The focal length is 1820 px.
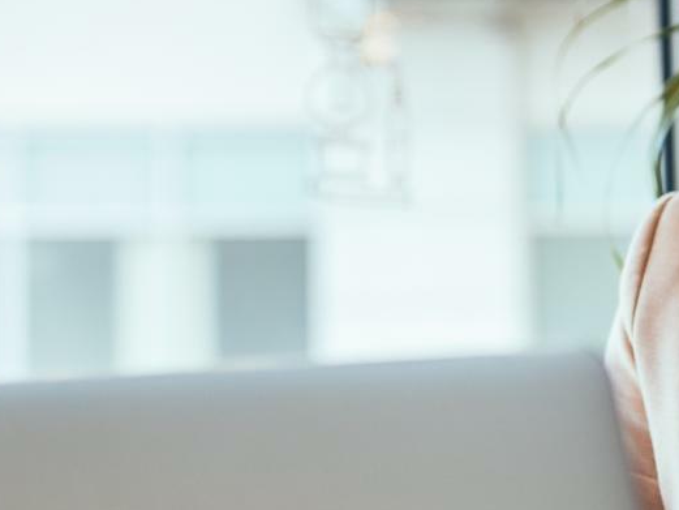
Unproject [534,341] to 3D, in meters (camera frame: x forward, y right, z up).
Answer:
(2.70, 0.29, -0.13)

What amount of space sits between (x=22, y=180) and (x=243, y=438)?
6.11 feet

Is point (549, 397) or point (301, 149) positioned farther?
point (301, 149)

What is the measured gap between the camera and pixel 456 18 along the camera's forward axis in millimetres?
3219

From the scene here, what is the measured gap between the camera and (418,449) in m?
0.78

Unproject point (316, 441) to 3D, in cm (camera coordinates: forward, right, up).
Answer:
(77, -1, -8)

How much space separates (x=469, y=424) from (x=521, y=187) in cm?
237

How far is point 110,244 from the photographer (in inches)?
131

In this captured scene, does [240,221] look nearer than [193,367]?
No

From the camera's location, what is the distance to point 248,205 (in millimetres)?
3384

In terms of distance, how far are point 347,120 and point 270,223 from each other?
3.64 ft

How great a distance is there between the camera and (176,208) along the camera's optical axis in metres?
3.46

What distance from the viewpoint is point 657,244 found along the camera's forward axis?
1.27m

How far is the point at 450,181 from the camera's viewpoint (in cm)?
315

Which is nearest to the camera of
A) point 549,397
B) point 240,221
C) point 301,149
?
point 549,397

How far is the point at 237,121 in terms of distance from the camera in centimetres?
294

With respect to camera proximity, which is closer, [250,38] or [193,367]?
[193,367]

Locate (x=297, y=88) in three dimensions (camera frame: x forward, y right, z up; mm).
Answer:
(2583, -57, 236)

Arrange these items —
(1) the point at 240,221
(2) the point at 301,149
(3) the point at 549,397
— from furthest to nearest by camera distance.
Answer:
(1) the point at 240,221, (2) the point at 301,149, (3) the point at 549,397

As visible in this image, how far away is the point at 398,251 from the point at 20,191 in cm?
75

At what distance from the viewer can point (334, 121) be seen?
2467mm

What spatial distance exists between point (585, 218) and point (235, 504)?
2161 millimetres

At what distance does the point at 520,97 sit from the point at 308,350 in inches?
27.7
